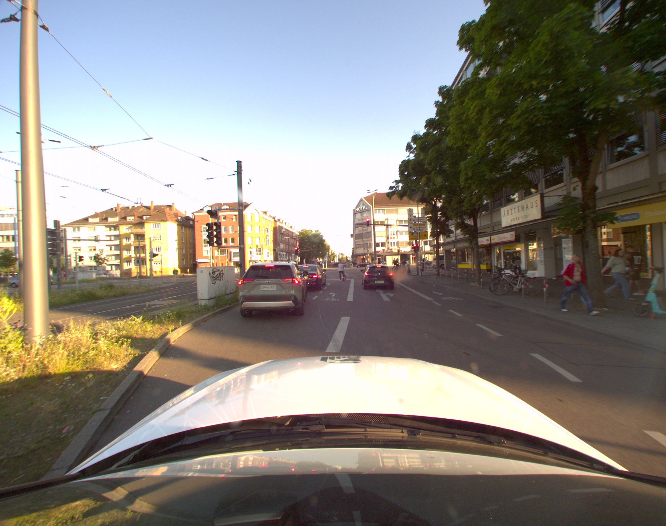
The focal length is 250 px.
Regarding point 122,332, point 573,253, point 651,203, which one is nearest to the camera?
point 122,332

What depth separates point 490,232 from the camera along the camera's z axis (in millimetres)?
16942

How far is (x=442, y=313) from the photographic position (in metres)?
7.53

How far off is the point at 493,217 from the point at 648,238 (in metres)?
10.8

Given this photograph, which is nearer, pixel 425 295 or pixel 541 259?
pixel 425 295

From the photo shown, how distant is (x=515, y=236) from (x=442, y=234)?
5.15m

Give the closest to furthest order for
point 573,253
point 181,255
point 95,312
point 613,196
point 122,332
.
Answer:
point 122,332
point 573,253
point 95,312
point 613,196
point 181,255

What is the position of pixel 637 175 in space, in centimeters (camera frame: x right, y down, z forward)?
(1173, -332, 973)

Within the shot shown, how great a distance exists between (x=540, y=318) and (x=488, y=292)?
490 cm

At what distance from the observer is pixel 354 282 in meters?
19.3

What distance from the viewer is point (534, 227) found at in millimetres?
14176

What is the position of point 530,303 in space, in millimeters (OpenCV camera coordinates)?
(6419, 1372, 8285)

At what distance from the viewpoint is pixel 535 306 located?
770 cm

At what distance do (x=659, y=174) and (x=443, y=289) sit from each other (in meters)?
8.75

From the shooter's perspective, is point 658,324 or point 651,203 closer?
point 658,324

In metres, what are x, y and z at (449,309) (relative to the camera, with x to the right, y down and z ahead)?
(3.69, 1.55, 8.21)

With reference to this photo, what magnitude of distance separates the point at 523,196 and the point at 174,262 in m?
79.9

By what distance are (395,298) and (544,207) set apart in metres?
8.83

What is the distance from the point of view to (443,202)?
1507cm

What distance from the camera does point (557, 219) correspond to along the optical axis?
24.4ft

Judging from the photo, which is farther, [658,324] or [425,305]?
[425,305]

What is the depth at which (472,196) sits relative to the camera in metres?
10.8

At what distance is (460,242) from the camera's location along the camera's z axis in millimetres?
22582
